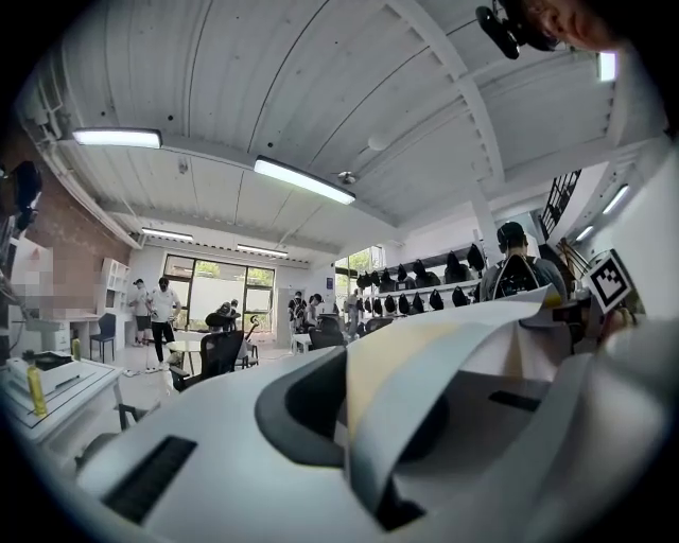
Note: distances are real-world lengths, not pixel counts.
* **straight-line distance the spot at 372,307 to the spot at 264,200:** 2.4 m
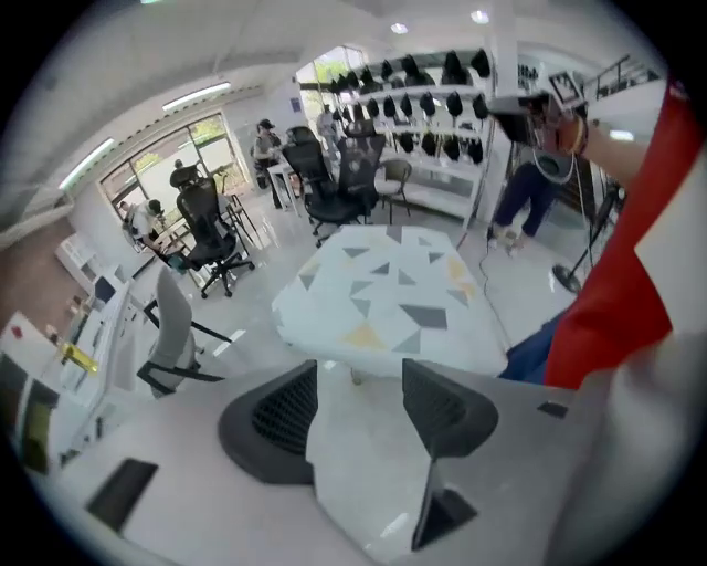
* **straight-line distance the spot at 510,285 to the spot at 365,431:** 1.6 m
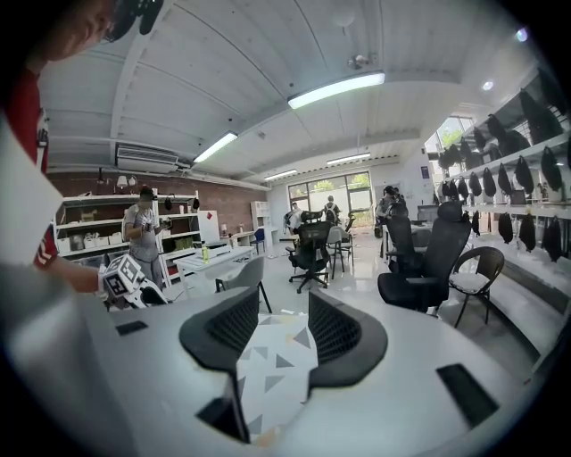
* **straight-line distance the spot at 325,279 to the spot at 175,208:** 3.8 m
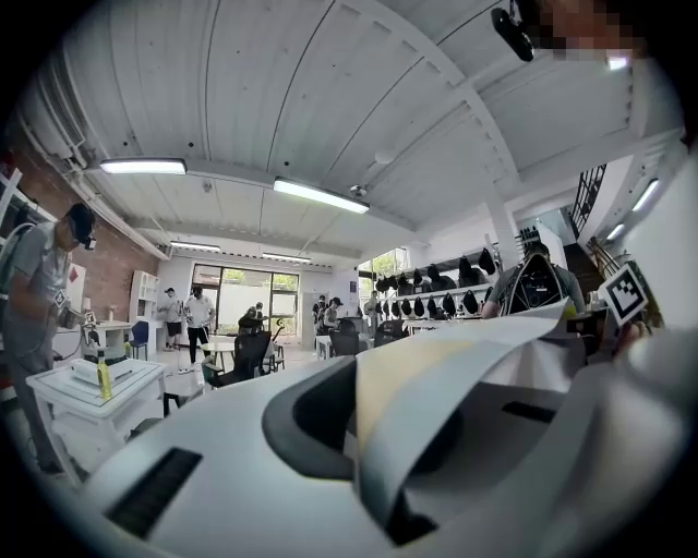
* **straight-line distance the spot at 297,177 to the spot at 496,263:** 2.8 m
